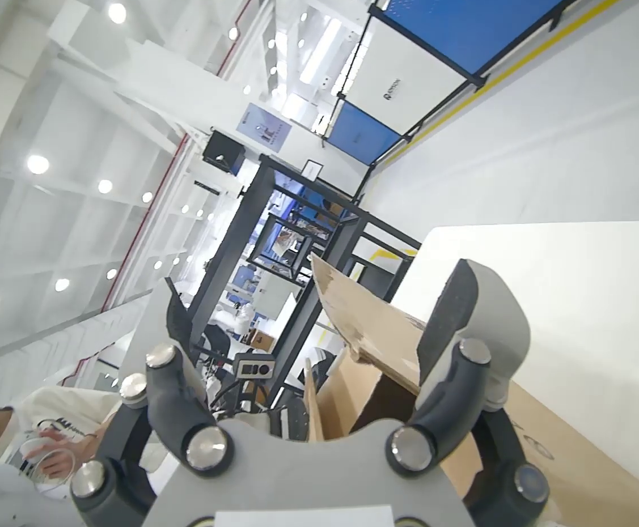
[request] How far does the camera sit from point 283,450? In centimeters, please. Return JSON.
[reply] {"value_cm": 6.2}
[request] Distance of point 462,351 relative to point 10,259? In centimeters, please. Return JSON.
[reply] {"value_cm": 565.1}
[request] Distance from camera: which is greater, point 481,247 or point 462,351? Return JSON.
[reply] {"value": "point 481,247"}
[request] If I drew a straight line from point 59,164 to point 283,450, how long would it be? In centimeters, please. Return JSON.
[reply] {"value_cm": 561.3}
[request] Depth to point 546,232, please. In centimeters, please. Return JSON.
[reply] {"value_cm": 37.6}
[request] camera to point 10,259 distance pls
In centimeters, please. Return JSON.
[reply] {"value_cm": 362.3}
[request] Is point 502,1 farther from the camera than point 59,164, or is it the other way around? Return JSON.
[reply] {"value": "point 59,164"}
